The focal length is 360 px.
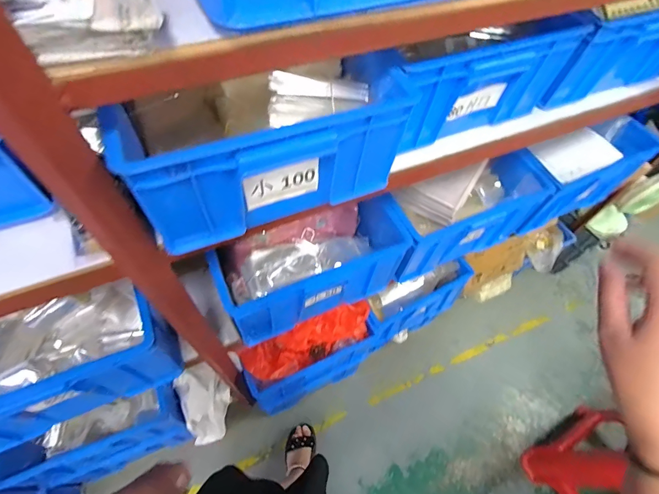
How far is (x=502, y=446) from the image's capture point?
4.425ft

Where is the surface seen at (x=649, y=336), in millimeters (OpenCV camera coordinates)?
(230, 64, 256)

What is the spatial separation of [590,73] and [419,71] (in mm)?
410

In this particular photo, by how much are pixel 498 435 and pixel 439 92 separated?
1362mm

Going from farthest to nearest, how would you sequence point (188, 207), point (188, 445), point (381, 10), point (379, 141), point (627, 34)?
1. point (188, 445)
2. point (627, 34)
3. point (379, 141)
4. point (188, 207)
5. point (381, 10)

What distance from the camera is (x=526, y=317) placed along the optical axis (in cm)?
152.7

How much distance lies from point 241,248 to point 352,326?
445mm

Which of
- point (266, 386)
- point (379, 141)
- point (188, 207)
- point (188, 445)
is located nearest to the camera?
point (188, 207)

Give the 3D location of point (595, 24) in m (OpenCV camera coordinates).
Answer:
(0.403, -0.337, 0.540)

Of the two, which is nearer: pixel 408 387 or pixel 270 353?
pixel 270 353

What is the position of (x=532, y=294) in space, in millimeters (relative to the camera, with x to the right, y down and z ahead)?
(869, 202, 1524)

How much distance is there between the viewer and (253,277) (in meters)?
0.782

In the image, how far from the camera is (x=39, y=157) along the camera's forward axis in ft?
0.981

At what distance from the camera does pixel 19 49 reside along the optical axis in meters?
0.244

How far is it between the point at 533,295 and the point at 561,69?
1157 mm

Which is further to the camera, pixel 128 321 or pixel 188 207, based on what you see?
pixel 128 321

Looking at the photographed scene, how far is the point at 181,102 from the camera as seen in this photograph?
1.635 ft

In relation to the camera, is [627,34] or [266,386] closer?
[627,34]

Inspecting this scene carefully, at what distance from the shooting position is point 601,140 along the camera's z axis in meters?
0.974

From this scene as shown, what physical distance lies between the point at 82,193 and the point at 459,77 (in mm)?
487

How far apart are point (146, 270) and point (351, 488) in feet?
3.787

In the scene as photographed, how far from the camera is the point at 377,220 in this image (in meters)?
0.881

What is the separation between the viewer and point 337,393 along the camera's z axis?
140.2 centimetres
